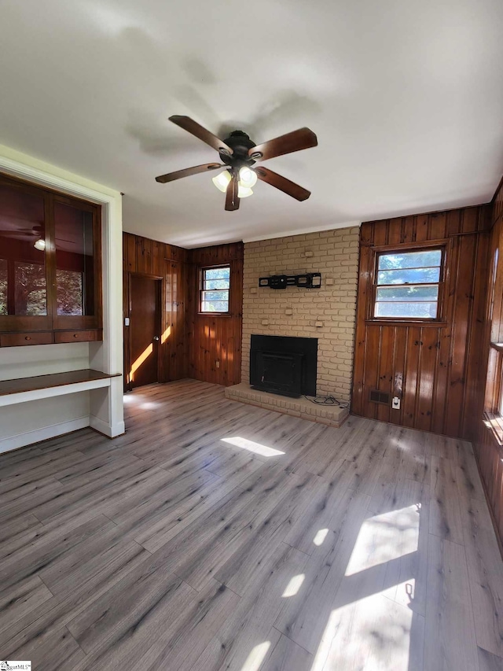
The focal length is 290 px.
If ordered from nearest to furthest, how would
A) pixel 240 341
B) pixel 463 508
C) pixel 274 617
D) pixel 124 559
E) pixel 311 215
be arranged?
pixel 274 617 < pixel 124 559 < pixel 463 508 < pixel 311 215 < pixel 240 341

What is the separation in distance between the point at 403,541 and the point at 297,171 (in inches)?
114

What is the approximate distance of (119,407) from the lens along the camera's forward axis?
3240 millimetres

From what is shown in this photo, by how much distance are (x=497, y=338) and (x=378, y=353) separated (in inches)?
54.6

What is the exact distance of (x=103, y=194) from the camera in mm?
2943

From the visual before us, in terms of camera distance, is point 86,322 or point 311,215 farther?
point 311,215

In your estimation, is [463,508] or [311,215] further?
[311,215]

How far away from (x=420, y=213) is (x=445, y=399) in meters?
2.26

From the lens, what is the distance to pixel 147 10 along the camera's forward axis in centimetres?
118

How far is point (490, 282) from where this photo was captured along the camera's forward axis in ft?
9.53

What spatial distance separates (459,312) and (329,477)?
2.43 m

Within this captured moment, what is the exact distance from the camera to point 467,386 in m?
3.30

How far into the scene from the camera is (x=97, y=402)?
3348 millimetres

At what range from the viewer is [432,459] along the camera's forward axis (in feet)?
9.53

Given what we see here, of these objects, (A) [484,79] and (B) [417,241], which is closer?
(A) [484,79]

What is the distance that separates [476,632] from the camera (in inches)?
52.4

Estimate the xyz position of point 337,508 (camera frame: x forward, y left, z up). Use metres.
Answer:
(2.15, -0.65, -1.30)

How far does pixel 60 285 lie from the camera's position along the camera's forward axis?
2830 mm

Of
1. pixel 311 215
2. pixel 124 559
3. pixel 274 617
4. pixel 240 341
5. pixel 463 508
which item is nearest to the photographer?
pixel 274 617

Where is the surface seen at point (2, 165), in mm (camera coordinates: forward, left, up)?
(2287, 1989, 1357)

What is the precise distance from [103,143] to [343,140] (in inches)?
69.7

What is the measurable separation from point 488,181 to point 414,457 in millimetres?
2706

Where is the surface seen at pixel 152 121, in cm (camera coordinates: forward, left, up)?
(187, 65, 140)
